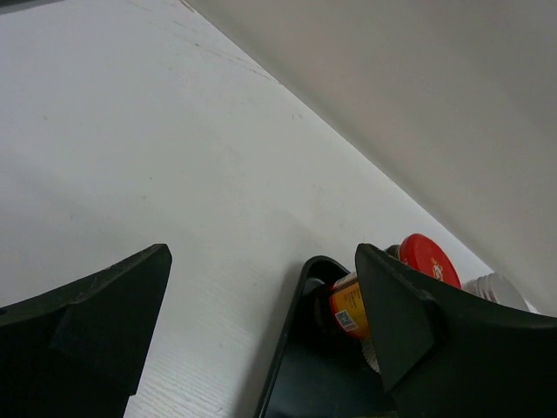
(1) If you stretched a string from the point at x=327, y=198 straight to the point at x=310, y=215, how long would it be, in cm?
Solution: 5.7
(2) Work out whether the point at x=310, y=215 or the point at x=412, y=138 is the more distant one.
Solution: point at x=412, y=138
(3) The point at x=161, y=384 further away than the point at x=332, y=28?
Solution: no
